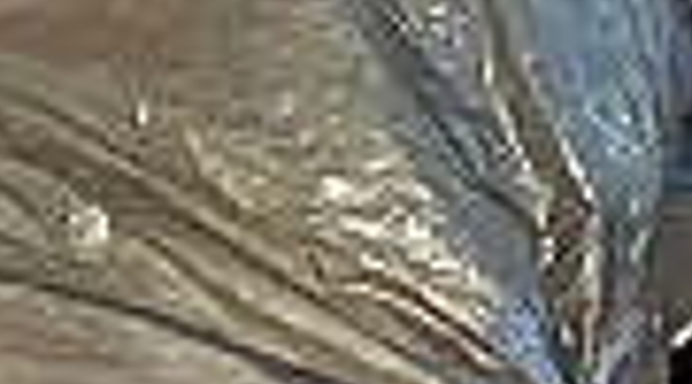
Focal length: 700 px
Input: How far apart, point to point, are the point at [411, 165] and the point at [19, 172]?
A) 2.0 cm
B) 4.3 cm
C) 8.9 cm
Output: C
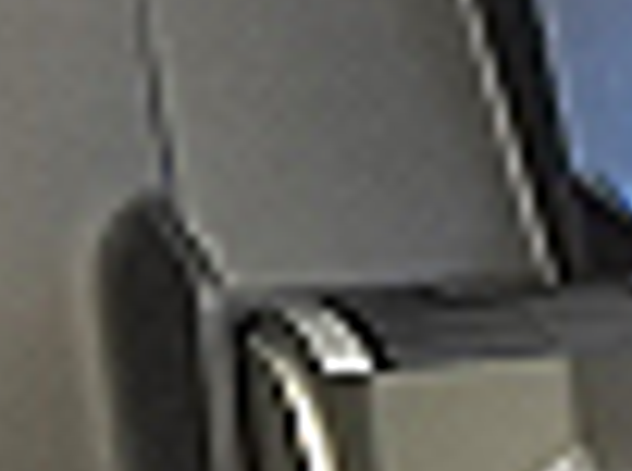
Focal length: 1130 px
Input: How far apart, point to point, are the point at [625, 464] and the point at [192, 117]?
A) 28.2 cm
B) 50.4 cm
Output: A
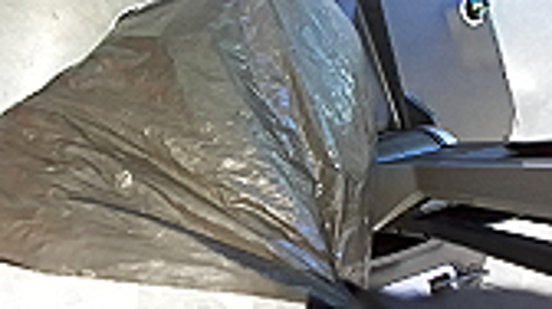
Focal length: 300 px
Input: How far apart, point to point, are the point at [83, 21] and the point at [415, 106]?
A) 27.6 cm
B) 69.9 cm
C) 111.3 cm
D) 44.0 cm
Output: B
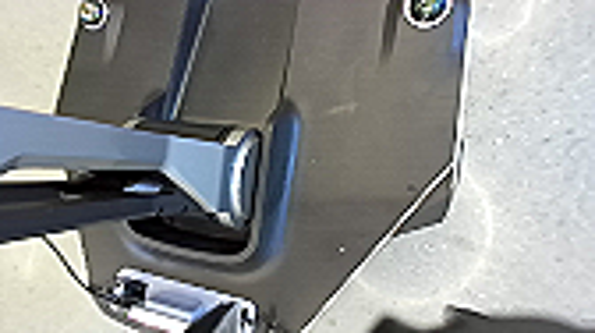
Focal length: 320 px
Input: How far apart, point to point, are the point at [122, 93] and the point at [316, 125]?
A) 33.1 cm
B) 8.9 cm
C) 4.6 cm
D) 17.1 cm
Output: A
